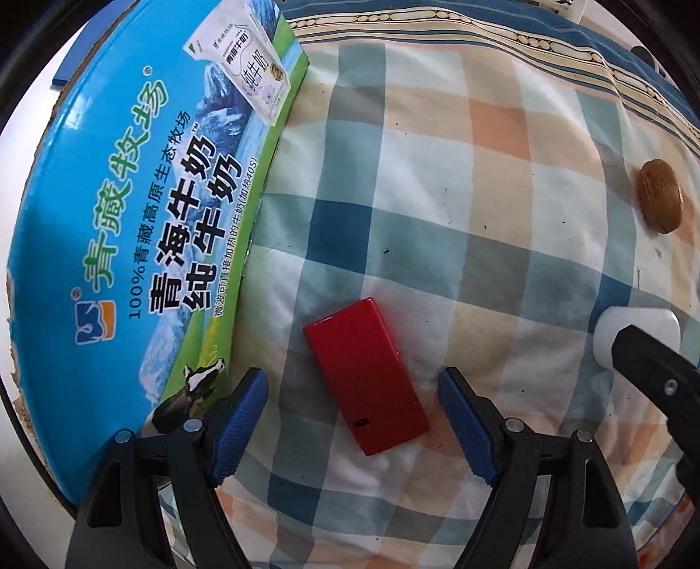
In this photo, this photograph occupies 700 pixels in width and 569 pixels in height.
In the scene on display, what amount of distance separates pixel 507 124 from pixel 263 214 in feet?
0.44

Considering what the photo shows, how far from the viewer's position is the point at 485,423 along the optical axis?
2.71 inches

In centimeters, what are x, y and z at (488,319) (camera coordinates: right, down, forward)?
(5.9, 0.9, 10.5)

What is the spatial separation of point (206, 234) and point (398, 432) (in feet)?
0.39

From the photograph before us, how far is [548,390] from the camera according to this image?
3.80 inches

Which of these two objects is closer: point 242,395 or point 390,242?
point 242,395

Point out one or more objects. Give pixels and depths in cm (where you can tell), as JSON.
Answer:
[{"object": "white cylinder", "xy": [613, 328]}, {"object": "milk carton box", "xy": [145, 228], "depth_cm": 6.4}, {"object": "red flat case", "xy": [365, 377], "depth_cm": 11.0}, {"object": "checked cloth", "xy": [438, 197], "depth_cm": 10.8}]

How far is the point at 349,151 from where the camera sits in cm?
11.7

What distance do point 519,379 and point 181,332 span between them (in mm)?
146

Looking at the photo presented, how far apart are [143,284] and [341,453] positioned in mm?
115

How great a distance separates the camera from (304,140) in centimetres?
12.3

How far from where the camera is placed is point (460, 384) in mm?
93

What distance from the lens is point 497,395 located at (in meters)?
0.10

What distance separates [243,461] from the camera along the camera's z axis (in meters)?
0.13

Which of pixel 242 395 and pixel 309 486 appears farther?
pixel 309 486

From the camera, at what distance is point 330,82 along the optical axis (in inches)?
4.64

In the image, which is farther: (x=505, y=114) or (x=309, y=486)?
(x=309, y=486)

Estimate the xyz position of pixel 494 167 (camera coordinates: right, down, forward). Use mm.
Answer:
(65, -59, 100)
